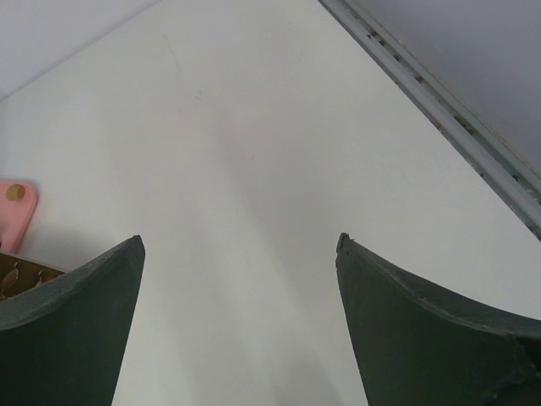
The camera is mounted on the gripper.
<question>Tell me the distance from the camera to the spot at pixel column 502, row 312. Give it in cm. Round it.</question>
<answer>The camera sees the spot at pixel column 502, row 312 at a depth of 8 cm.</answer>
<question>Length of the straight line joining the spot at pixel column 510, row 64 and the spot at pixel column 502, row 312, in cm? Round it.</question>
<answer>In the real scene, the spot at pixel column 510, row 64 and the spot at pixel column 502, row 312 are separated by 37 cm, point to point.</answer>
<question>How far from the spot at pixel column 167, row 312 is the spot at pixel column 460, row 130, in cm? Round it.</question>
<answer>The vector from the spot at pixel column 460, row 130 to the spot at pixel column 167, row 312 has a length of 38 cm.</answer>
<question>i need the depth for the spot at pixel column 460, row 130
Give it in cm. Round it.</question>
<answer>The distance between the camera and the spot at pixel column 460, row 130 comes out to 43 cm.</answer>
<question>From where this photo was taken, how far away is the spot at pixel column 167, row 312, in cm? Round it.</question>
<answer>The distance from the camera to the spot at pixel column 167, row 312 is 39 cm.</answer>
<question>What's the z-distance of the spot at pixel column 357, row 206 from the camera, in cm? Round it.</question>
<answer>The range from the camera to the spot at pixel column 357, row 206 is 39 cm.</answer>
